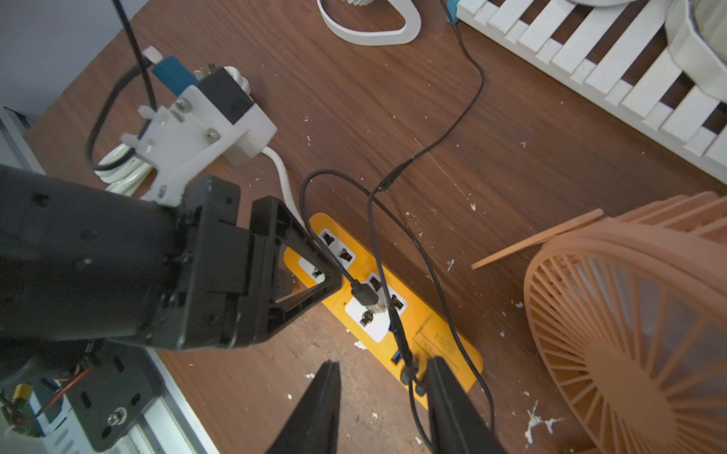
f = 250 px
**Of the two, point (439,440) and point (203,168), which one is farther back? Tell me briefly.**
Checking point (439,440) against point (203,168), the farther from the camera turns out to be point (203,168).

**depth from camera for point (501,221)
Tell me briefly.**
The distance between the lens and point (501,221) is 206 mm.

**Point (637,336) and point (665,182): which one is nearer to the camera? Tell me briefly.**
Measured from the camera, the closer of point (637,336) and point (665,182) is point (637,336).

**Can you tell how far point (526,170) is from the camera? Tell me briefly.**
From where the picture was taken, point (526,170) is about 210 mm away.

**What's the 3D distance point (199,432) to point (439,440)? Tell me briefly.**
Between point (199,432) and point (439,440), the distance is 254 mm.

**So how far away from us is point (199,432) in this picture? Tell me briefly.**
Seen from the camera, point (199,432) lies at a depth of 218 mm.

